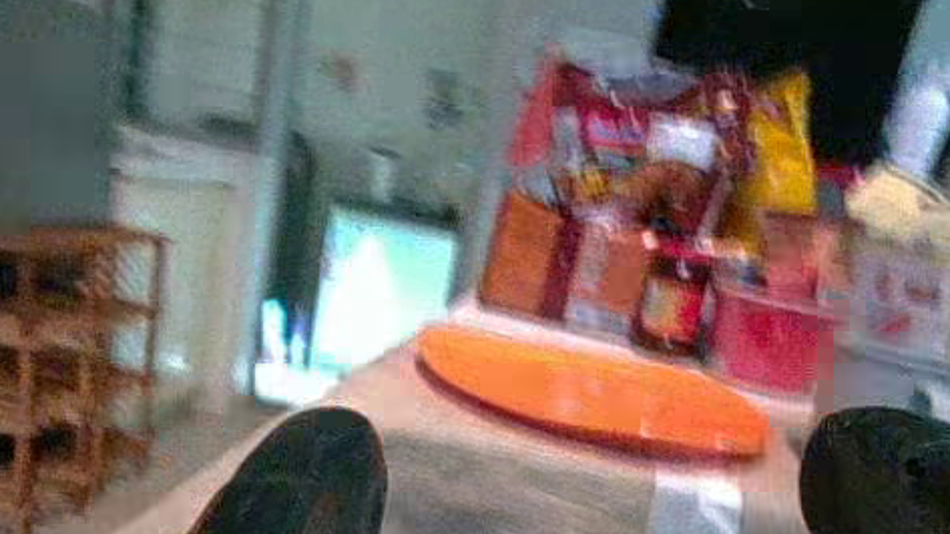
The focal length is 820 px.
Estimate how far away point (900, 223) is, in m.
0.73
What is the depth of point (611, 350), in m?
0.78
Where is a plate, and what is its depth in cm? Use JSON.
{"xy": [595, 394], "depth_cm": 48.2}
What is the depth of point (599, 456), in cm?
41.1
